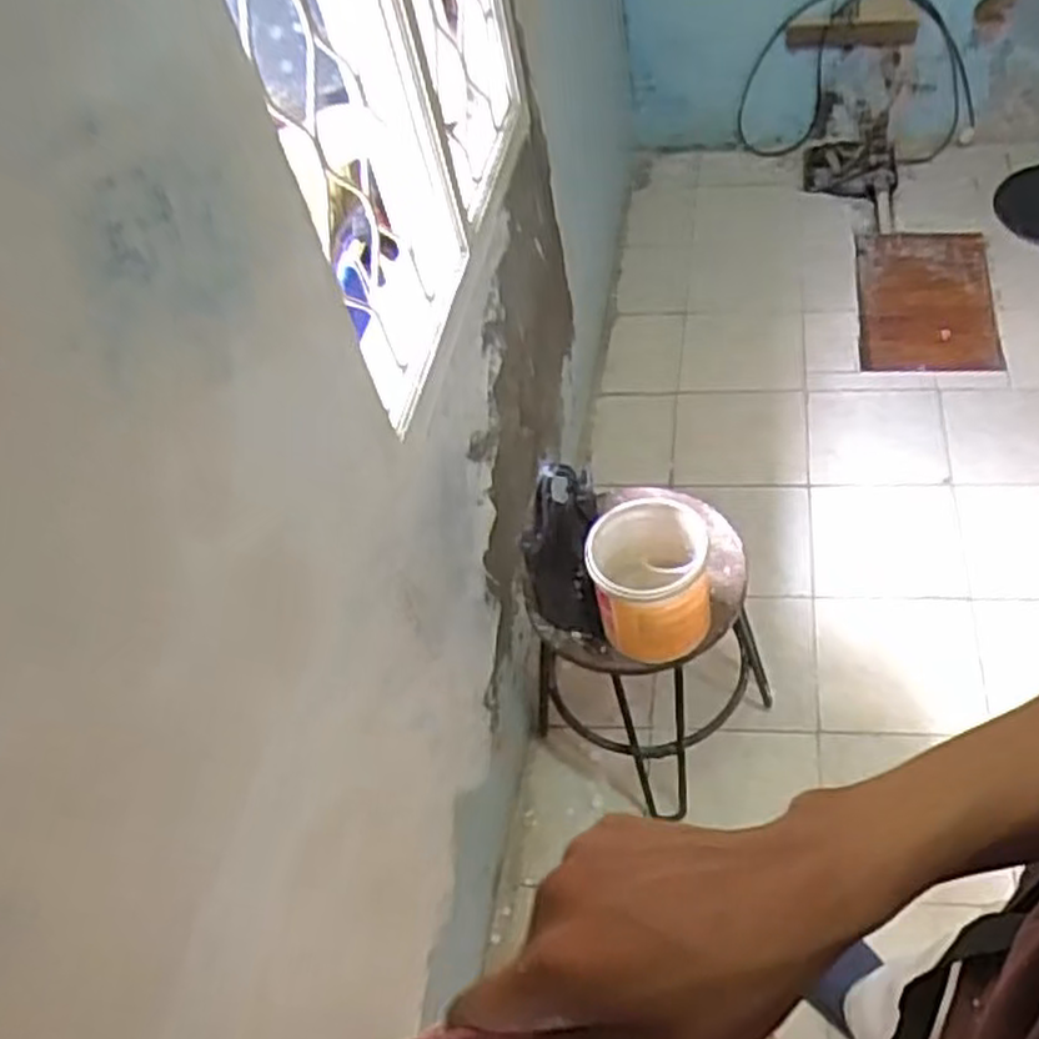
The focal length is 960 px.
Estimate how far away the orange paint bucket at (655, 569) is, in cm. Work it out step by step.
Edges: (648, 495), (648, 664)
Physical size ≈ 22.5 cm
Apparent size = 664 - 495 = 169 px
Depth = focal length × physical size / apparent size = 960 × 22.5 / 169 = 127.8 cm
